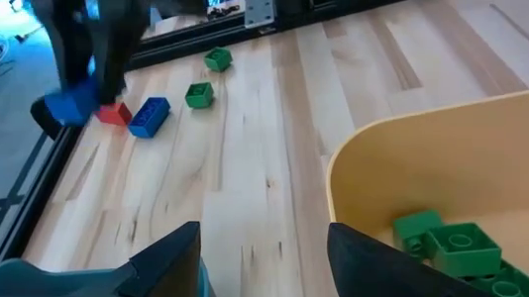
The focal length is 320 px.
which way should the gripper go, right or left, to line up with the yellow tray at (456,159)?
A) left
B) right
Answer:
B
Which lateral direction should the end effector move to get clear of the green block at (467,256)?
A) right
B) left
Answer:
B
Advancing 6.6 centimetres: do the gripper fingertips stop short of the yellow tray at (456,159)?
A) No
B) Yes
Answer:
B
